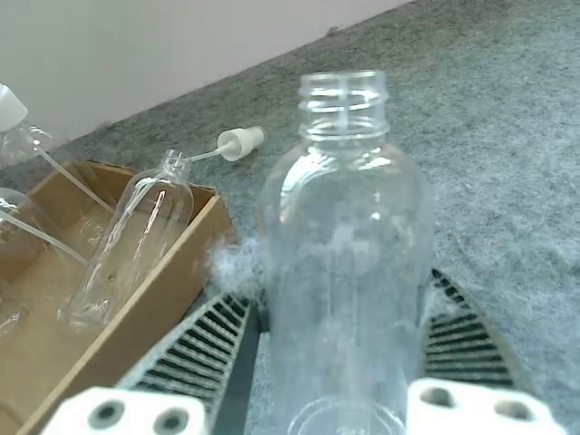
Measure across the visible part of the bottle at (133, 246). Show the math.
Real size ≈ 11.6 cm
Edge pixels: (92, 323), (183, 156)
Size in the image = sqrt((183 - 92)^2 + (323 - 156)^2) = 190 px
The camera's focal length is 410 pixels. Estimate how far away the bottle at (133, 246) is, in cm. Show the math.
Depth = focal length * real size / size in the image = 410 * 11.6 / 190 = 25.0 cm
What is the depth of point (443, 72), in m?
0.352
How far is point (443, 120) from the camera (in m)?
0.309
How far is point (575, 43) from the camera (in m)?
0.339
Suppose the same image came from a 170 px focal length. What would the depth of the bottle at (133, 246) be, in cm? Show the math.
Depth = focal length * real size / size in the image = 170 * 11.6 / 190 = 10.4 cm
